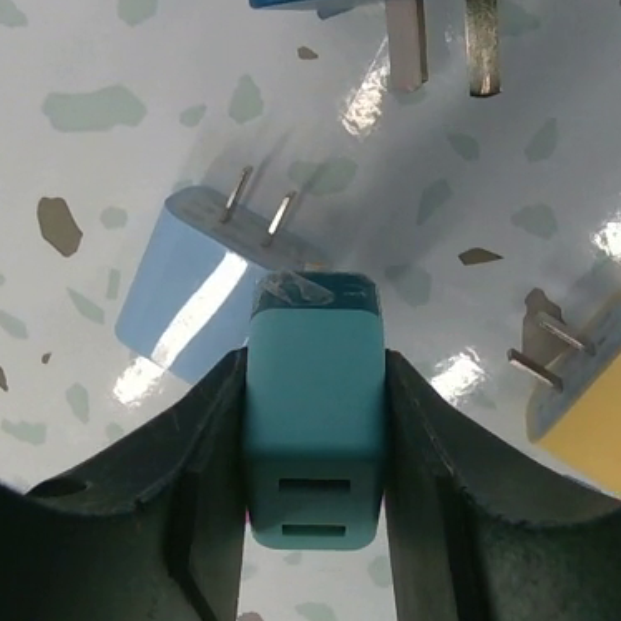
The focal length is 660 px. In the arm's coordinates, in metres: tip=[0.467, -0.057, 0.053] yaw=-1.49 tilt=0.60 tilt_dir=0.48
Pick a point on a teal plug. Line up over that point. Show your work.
Teal plug: at (314, 424)
Going straight down, the gripper lands at: (315, 367)
Gap right in the image: about 0.007 m
Gap up in the image: about 0.002 m
Image right, in the arm's axes = (cos(yaw), sin(yaw)) = (cos(-1.49), sin(-1.49)) = (0.081, -0.997)
Image up, in the arm's axes = (-sin(yaw), cos(yaw)) = (0.997, 0.081)
Move = gap right * image right + gap up * image up = 0.007 * (0.081, -0.997) + 0.002 * (0.997, 0.081) = (0.003, -0.007) m
New position = tip + move = (0.467, -0.057) + (0.003, -0.007) = (0.470, -0.064) m
Length of the move = sqrt(0.003^2 + (-0.007)^2) = 0.008 m
Lined up to begin with (within 0.02 m)? 0.008 < 0.02, so yes
